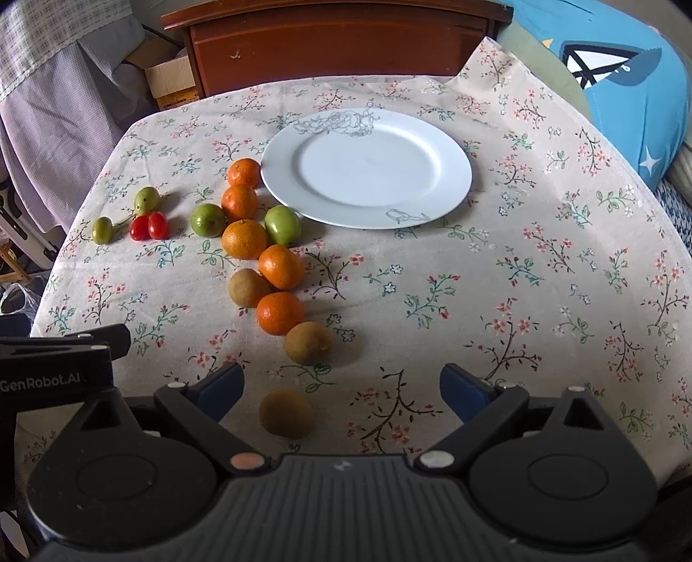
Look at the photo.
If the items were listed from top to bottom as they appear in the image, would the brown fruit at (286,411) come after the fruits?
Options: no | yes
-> yes
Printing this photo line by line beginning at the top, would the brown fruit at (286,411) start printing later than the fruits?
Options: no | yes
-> yes
